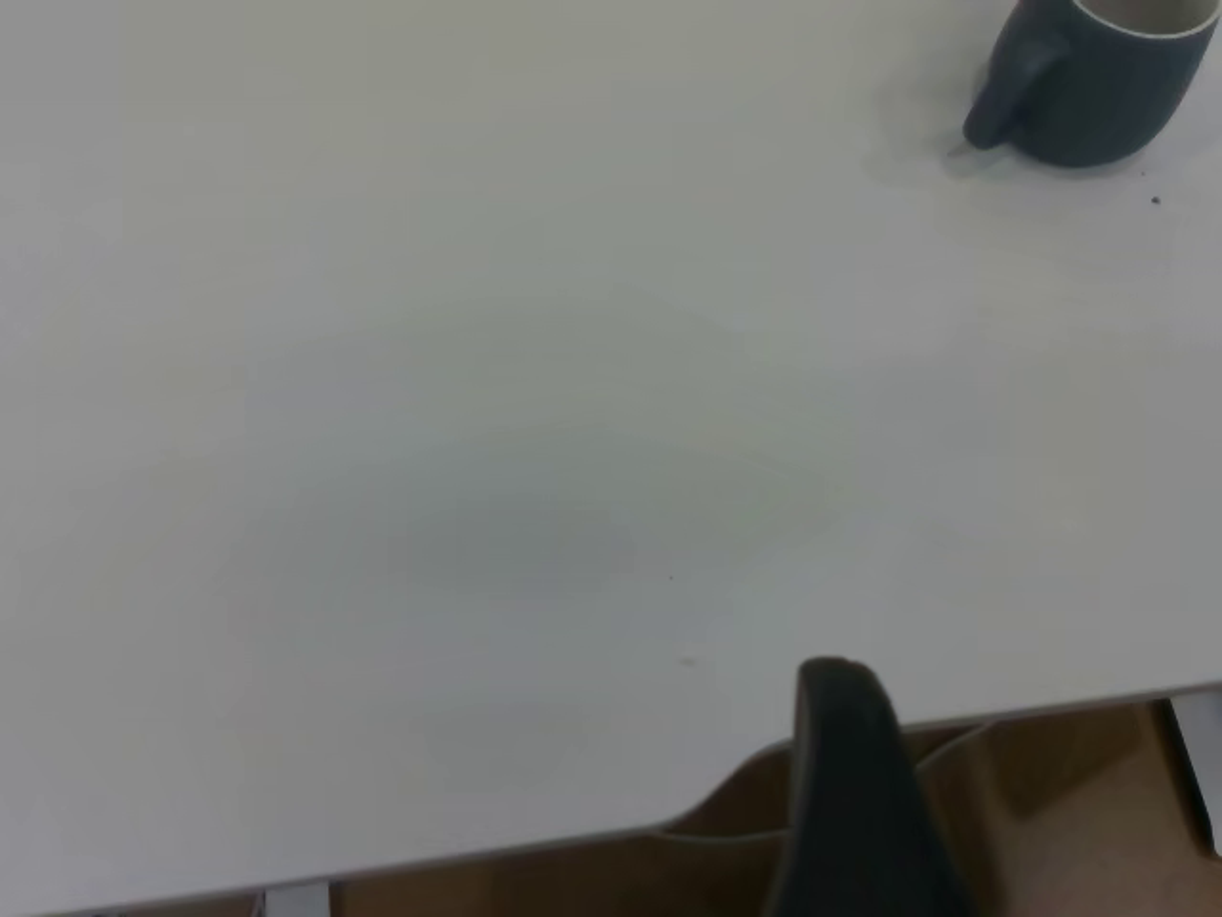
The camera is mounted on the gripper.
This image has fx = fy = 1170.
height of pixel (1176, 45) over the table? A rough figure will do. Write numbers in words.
nine centimetres
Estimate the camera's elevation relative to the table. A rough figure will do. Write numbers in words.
forty-eight centimetres
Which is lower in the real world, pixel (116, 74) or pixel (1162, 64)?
pixel (116, 74)
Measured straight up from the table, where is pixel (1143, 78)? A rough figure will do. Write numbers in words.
seven centimetres
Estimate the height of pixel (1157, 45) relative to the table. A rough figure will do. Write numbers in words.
nine centimetres
